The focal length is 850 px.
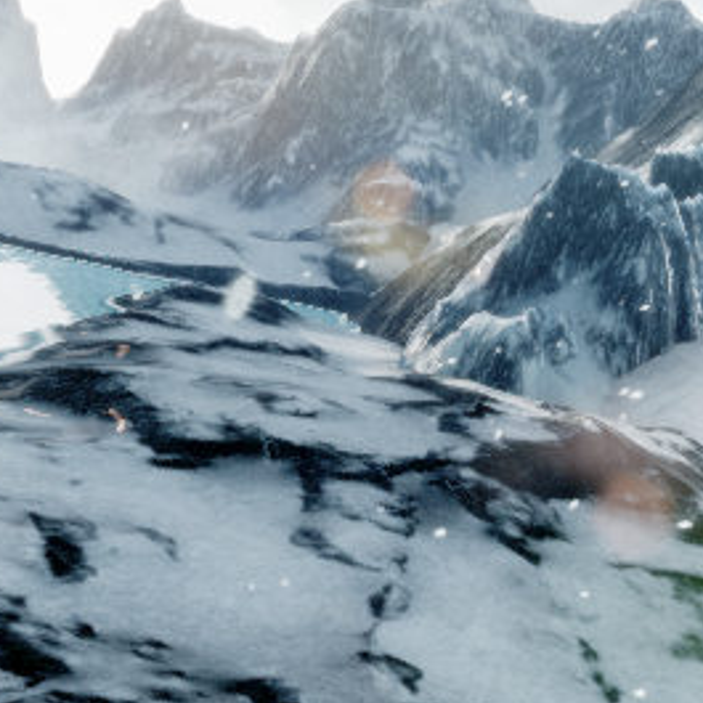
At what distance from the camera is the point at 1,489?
866cm

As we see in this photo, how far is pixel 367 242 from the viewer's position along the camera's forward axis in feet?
158

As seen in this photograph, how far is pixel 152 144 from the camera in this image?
2989 inches

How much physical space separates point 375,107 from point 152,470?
201 ft

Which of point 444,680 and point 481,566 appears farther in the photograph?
point 481,566

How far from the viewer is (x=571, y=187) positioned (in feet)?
86.9

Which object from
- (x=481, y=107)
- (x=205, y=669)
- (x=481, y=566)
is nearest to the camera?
(x=205, y=669)

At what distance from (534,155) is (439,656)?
65612 mm

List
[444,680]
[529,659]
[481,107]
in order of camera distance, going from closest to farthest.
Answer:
[444,680] → [529,659] → [481,107]

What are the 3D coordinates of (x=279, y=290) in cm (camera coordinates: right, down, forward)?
(-278, -269, 3758)

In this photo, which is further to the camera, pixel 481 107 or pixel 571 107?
pixel 571 107

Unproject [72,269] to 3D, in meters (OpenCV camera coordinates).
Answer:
(-9.62, -3.01, 32.45)

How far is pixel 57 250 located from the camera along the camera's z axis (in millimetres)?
33634

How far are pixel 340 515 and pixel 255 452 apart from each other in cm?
175

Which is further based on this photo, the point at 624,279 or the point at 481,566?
the point at 624,279

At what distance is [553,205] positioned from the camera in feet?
86.3

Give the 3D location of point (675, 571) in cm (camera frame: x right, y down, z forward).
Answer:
(390, 263, 971)

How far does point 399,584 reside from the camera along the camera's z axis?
319 inches

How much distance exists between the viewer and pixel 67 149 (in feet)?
248

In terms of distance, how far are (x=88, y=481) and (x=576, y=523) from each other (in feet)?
18.7

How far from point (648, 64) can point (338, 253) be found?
41.1 meters

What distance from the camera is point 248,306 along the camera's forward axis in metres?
26.1

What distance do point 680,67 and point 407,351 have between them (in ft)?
187
